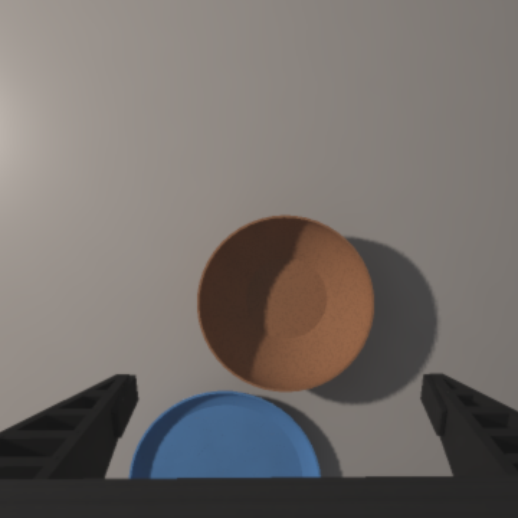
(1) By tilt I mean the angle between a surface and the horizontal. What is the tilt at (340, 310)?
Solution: ~36°.
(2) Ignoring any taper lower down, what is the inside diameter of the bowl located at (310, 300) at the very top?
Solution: ~0.122 meters.
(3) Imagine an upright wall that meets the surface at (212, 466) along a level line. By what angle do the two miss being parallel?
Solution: ~90°.
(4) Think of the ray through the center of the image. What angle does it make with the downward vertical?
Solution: ~5°.
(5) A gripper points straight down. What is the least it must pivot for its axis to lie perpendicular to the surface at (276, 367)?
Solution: ~47°.
